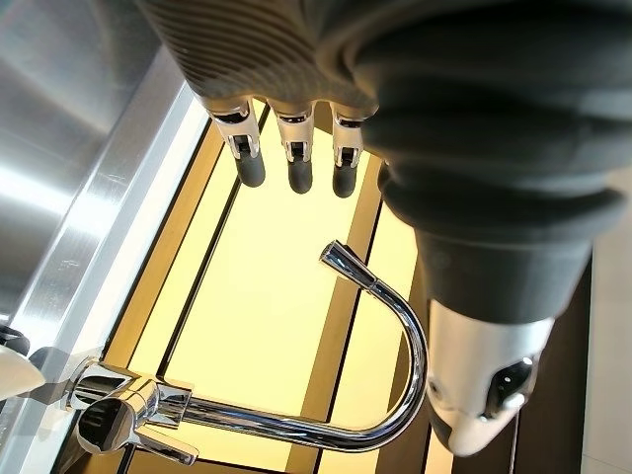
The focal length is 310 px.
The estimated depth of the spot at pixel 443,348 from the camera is 8.7 cm.
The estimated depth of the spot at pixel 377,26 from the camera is 5.0 cm.
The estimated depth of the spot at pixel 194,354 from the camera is 52.9 cm.
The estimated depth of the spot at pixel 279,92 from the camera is 9.1 cm.
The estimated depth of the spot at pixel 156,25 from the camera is 7.2 cm.
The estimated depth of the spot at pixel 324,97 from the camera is 9.3 cm.
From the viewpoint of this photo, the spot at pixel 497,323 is 7.3 cm away.
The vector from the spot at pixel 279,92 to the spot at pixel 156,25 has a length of 3.3 cm.
